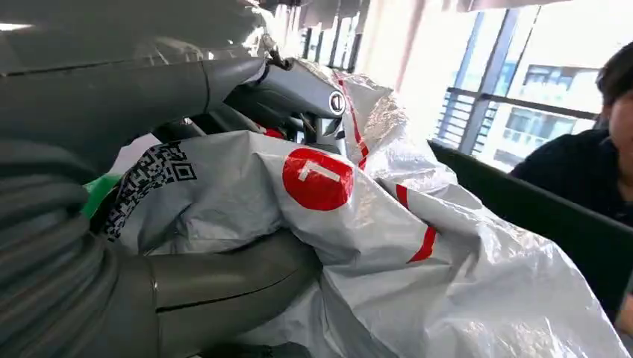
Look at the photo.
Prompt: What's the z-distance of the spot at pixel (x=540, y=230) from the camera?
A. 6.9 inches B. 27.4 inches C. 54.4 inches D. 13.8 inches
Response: D

